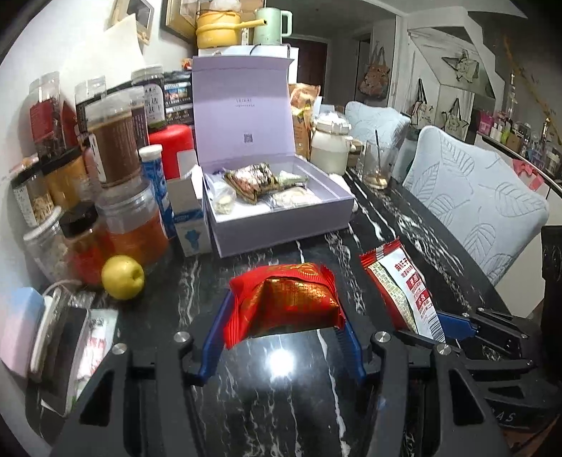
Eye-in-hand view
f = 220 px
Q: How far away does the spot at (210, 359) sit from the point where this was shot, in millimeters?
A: 68
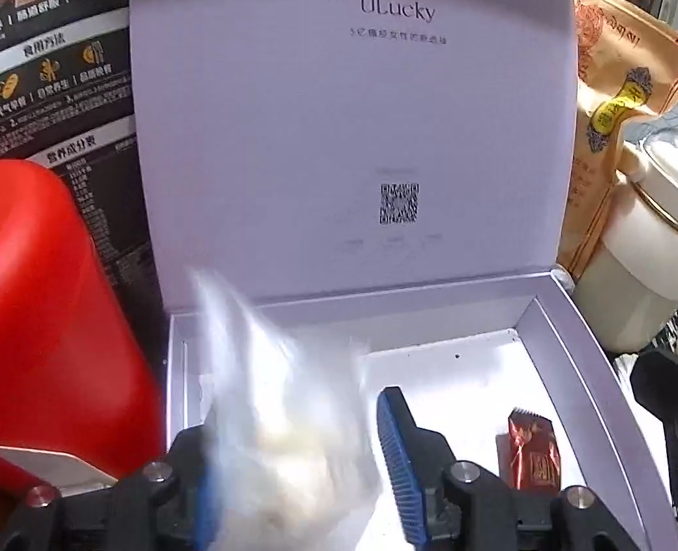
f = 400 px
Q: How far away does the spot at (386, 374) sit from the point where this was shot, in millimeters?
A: 225
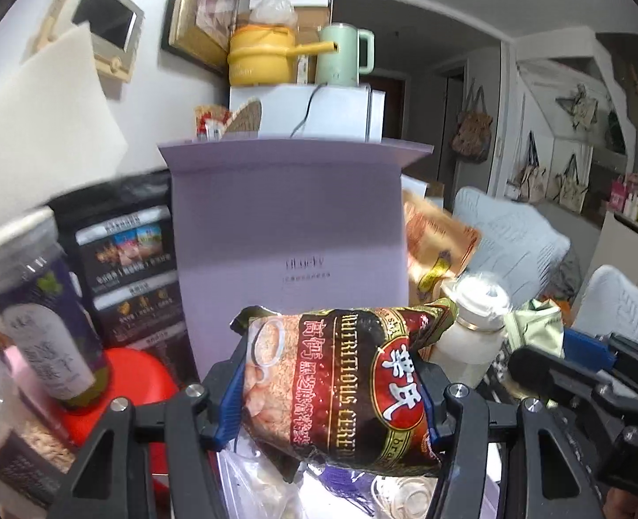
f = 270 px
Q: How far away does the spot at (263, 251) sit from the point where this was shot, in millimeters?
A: 226
